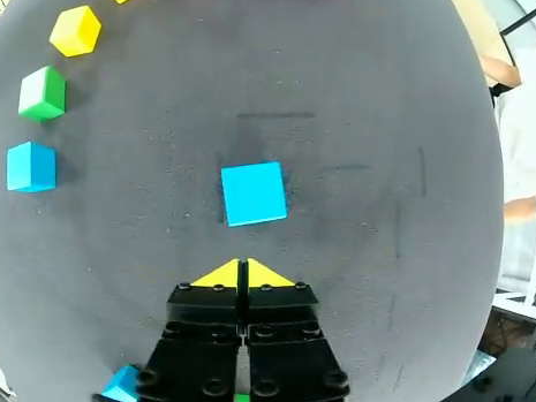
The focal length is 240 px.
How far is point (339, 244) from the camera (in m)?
0.15
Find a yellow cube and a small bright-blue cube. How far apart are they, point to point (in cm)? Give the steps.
Yellow cube: at (74, 37), depth ≈ 12.5 cm
Small bright-blue cube: at (253, 187), depth ≈ 12.3 cm
Gap in the image plane ≈ 17.3 cm
Depth gap = 12.5 − 12.3 = 0.2 cm
Total distance = √(gap in the image plane² + depth gap²) = √(17.3² + 0.2²) = 17.3 cm
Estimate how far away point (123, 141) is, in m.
0.15
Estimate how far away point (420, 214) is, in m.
0.16
